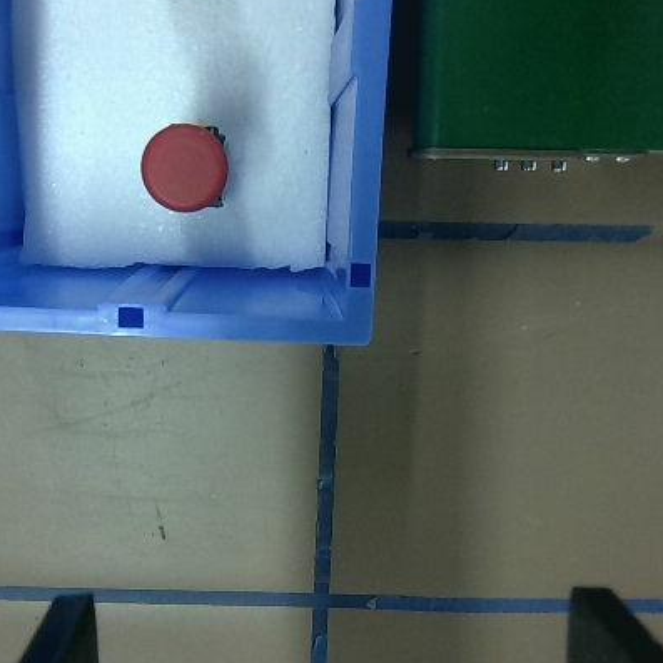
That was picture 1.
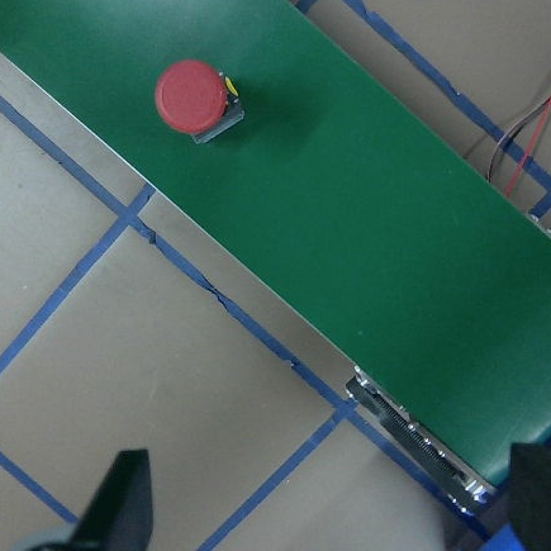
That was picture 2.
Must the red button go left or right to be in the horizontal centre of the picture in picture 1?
Right
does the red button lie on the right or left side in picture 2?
Left
